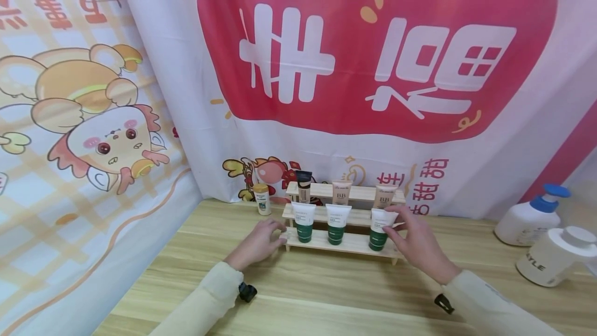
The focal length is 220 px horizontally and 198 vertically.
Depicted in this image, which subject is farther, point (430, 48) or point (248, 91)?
point (248, 91)

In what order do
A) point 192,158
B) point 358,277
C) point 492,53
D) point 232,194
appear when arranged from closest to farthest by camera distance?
point 492,53
point 358,277
point 192,158
point 232,194

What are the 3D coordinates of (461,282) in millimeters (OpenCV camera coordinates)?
(243, 195, 343)

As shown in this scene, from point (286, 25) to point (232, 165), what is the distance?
436 mm

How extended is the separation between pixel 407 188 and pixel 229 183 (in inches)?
20.83

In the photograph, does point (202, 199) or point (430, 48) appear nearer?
point (430, 48)

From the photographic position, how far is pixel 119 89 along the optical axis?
0.455m

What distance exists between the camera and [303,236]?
1.730 feet

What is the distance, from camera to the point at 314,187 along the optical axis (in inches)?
23.48

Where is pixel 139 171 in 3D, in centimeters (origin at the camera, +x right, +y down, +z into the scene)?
(-37.3, 1.0, 51.1)

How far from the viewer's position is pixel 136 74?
1.597 ft

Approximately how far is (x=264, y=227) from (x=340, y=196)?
188 mm

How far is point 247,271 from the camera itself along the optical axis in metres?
0.536

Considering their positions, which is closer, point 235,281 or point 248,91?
point 235,281

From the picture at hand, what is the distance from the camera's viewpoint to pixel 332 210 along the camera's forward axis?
0.478 meters

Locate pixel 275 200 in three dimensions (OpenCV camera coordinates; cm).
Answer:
(-8.7, 11.4, 69.8)

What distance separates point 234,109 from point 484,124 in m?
0.575

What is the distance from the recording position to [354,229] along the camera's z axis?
0.541 metres

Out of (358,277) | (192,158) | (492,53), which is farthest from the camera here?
(192,158)

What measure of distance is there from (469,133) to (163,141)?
29.39 inches

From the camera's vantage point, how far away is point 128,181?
492 millimetres

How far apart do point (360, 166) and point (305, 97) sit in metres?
0.249

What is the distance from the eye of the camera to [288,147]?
61.0cm
